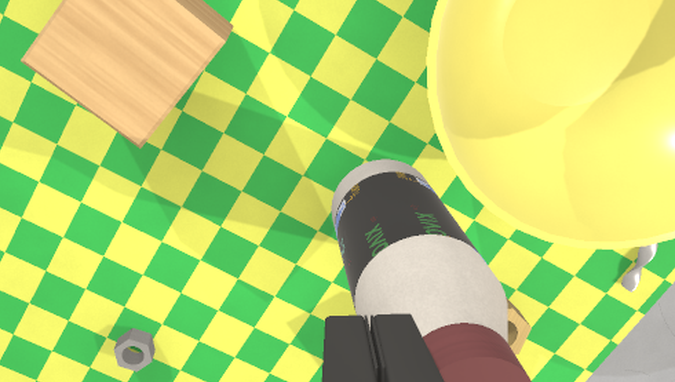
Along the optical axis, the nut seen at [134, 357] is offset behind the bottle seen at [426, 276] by 0.100 m.
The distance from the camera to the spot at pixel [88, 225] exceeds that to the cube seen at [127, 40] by 0.073 m.
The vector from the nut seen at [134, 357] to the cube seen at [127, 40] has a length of 0.162 m.
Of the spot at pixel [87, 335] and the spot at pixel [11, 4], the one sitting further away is the spot at pixel [87, 335].
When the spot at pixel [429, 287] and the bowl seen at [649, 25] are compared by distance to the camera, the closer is the spot at pixel [429, 287].
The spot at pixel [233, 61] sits 0.218 m from the camera.
